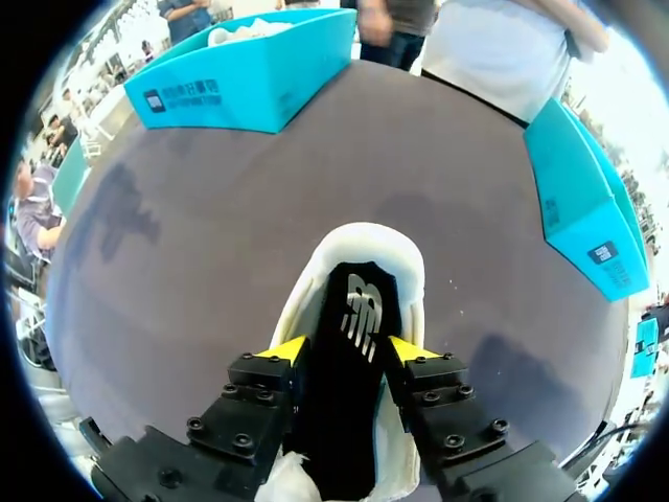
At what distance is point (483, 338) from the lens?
0.604ft

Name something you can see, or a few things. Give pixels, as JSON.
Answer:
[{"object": "black insole", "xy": [355, 314]}, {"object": "shoe", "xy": [361, 238]}]

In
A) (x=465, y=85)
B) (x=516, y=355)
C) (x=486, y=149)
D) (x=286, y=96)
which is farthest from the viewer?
(x=465, y=85)

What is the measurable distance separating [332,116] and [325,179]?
0.391ft

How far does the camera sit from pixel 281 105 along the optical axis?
0.214 meters

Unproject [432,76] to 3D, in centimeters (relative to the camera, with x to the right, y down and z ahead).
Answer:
(19.2, -41.6, 35.4)

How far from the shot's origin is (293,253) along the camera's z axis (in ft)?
0.645

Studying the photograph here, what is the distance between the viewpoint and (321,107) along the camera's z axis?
27.0cm

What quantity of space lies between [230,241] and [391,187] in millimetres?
177

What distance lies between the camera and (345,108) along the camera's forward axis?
27.2cm

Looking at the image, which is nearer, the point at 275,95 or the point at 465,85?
the point at 275,95

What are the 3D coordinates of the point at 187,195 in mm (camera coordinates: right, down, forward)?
(-198, -76, 209)

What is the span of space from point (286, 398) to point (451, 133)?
370 millimetres

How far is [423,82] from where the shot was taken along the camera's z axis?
1.095 feet

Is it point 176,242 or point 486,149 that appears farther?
point 486,149

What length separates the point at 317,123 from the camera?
0.838ft

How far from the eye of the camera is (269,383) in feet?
0.228

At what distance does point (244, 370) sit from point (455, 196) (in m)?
0.262
